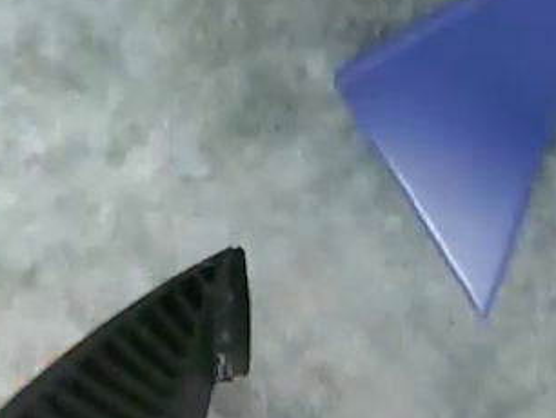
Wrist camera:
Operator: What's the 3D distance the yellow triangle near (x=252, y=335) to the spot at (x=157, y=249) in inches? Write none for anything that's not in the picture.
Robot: none
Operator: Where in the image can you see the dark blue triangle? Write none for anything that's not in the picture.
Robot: (x=489, y=100)
